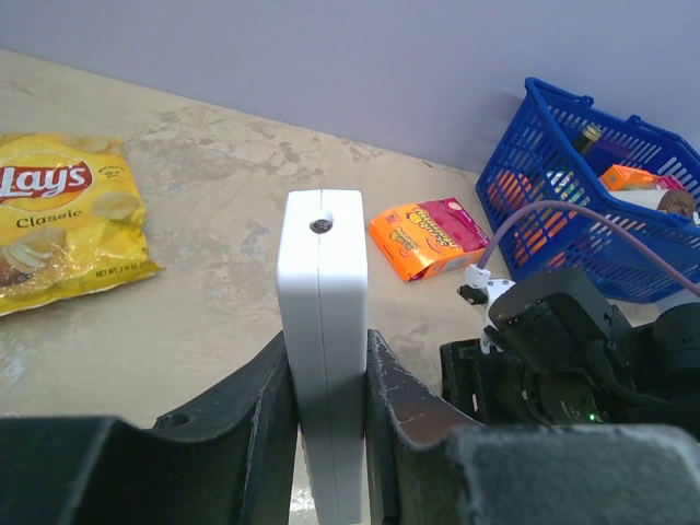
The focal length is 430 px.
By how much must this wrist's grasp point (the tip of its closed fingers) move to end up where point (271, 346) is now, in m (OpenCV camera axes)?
(-0.016, -0.002, -0.029)

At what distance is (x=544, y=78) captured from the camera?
696 millimetres

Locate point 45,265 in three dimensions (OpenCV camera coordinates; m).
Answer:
(-0.276, -0.001, 0.373)

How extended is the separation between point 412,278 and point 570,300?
31.6cm

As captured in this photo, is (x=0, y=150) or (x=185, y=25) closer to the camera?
(x=0, y=150)

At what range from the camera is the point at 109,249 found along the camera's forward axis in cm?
40.3

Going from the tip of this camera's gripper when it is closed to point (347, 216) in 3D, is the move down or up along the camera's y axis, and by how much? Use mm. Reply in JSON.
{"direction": "up", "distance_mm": 36}

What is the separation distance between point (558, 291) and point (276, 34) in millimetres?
524

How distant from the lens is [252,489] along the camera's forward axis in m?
0.070

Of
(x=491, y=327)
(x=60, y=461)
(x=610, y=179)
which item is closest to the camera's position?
(x=60, y=461)

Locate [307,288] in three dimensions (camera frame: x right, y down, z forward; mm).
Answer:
(-10, 5, 88)

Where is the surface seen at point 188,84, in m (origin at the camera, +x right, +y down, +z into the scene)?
(-0.252, -0.272, 0.634)

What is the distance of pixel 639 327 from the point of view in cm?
31.6

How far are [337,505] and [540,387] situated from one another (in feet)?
0.734

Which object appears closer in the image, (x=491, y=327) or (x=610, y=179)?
(x=491, y=327)

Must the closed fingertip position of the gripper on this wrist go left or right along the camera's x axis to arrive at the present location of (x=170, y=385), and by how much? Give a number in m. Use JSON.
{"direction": "left", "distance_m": 0.163}

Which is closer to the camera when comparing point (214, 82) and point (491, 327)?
point (491, 327)

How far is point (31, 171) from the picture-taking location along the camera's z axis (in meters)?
0.431

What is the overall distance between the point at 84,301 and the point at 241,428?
41.5cm

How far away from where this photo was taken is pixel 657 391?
0.862ft

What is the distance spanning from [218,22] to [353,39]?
0.188 m

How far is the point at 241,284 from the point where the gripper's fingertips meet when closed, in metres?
0.356

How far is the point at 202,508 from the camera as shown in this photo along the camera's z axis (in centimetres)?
5.5

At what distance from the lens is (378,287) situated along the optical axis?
559mm

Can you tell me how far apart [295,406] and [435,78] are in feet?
2.178

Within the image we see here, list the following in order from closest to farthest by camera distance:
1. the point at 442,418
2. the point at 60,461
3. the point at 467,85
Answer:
the point at 60,461 → the point at 442,418 → the point at 467,85

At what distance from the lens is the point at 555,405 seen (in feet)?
1.048
